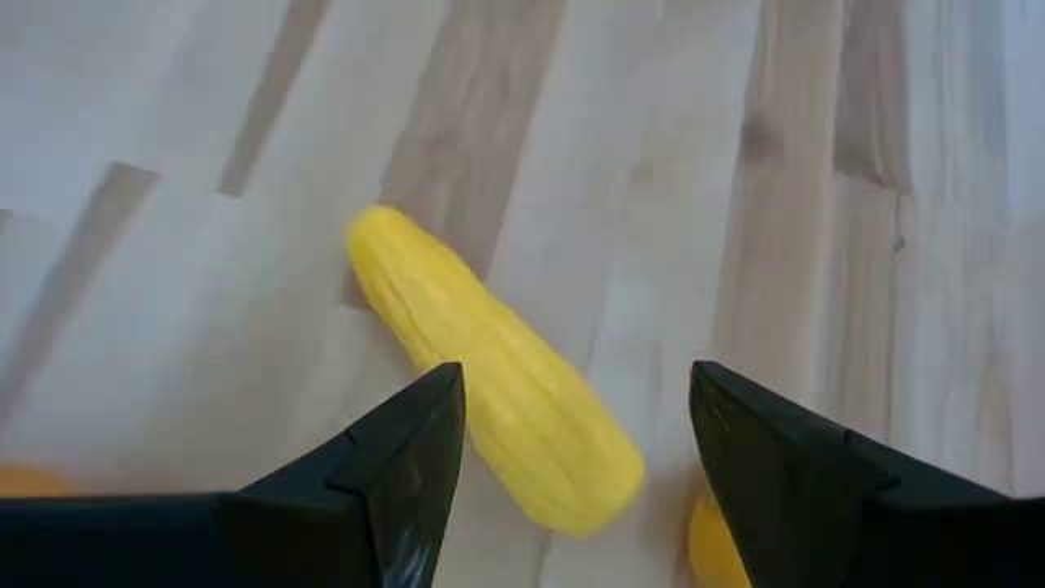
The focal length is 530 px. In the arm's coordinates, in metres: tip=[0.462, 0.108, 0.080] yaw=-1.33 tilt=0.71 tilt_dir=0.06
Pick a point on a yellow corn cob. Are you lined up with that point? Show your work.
Yellow corn cob: at (560, 454)
Spot straight below the gripper: (545, 411)
Offset right in the picture ≈ 0.004 m
Offset up in the picture ≈ -0.011 m
Picture right, in the arm's axes = (cos(yaw), sin(yaw)) = (cos(-1.33), sin(-1.33)) = (0.238, -0.971)
Picture up, in the arm's axes = (-sin(yaw), cos(yaw)) = (0.971, 0.238)
Move = offset right * picture right + offset up * picture up = 0.004 * (0.238, -0.971) + (-0.011) * (0.971, 0.238) = (-0.010, -0.007) m
New position = tip + move = (0.462, 0.108) + (-0.010, -0.007) = (0.452, 0.101) m
Distance to move = sqrt((-0.010)^2 + (-0.007)^2) = 0.012 m
Lined up (within 0.02 m)? 0.012 < 0.02, so yes
